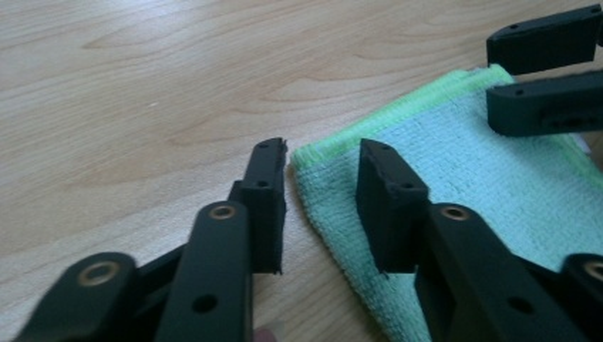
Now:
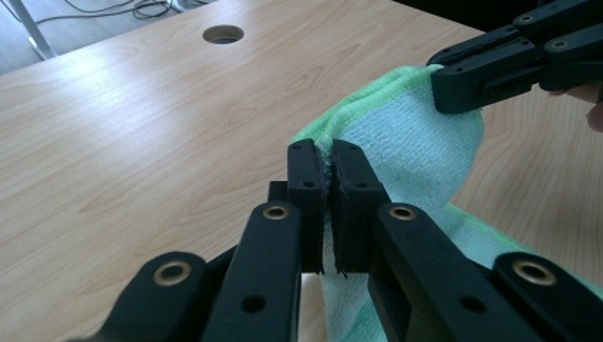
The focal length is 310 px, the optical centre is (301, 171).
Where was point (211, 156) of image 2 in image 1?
[300, 17]
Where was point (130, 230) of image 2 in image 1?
[164, 99]
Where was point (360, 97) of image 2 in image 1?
moved
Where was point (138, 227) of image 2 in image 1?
[179, 98]
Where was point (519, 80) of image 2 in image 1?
moved
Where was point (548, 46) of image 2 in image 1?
moved
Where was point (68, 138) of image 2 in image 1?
out of view
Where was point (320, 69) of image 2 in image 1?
out of view
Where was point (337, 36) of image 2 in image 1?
out of view
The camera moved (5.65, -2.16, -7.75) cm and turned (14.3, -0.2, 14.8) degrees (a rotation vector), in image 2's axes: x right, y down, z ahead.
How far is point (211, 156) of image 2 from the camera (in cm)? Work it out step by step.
Match in image 1: (300, 17)
Lens distortion: small
Corrected for the turn = (300, 17) rotated by (-14.3, 0.2, -14.8) degrees = (275, 108)
Parallax in x = 275 - 211 = 64 px
Pixels from centre = 275 - 301 = -26 px
Depth = (focal length · move right - pixels from centre · move ahead) / parallax = (310 · 5.65 - (-26) · (-7.75)) / 64 = (1751.5 - 201.5) / 64 = 1550 / 64 = 24.2 cm
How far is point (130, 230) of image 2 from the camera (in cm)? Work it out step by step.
Match in image 1: (164, 99)
Lens distortion: small
Corrected for the turn = (164, 99) rotated by (-14.3, 0.2, -14.8) degrees = (163, 213)
Parallax in x = 163 - 130 = 33 px
Pixels from centre = 163 - 301 = -138 px
Depth = (focal length · move right - pixels from centre · move ahead) / parallax = (310 · 5.65 - (-138) · (-7.75)) / 33 = (1751.5 - 1069.5) / 33 = 682 / 33 = 20.7 cm
